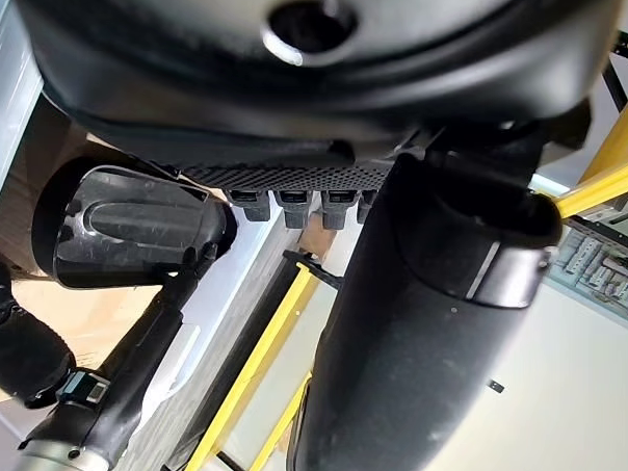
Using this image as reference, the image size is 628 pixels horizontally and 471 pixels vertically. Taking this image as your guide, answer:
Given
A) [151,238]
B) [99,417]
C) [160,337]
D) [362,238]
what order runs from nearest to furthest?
[362,238] < [99,417] < [160,337] < [151,238]

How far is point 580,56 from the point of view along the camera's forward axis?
4.1 cm

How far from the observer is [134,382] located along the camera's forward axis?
26.7 cm

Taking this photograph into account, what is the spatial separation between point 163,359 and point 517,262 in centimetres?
31.7

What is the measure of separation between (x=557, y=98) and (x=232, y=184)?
0.075 m

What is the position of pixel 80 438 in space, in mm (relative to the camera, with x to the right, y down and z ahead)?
(-168, 147, 227)

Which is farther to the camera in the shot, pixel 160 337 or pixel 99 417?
pixel 160 337

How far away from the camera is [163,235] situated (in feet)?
1.429

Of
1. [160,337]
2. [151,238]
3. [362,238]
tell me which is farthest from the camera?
[151,238]

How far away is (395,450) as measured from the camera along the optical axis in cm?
7.3

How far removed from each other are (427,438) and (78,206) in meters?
0.383

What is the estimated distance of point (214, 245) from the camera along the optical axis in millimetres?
484

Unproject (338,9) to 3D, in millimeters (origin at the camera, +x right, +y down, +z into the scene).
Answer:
(3, -27, 39)

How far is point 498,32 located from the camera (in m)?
0.039

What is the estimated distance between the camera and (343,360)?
7.1 centimetres

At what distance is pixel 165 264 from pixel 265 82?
456mm

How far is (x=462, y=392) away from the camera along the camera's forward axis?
64 millimetres

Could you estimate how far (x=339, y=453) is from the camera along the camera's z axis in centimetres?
7.9

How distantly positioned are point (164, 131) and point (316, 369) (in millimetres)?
67

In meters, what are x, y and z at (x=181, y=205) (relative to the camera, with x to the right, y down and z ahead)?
(-0.181, -0.041, 0.442)

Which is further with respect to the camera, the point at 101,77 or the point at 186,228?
the point at 186,228

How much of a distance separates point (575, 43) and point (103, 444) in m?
0.326
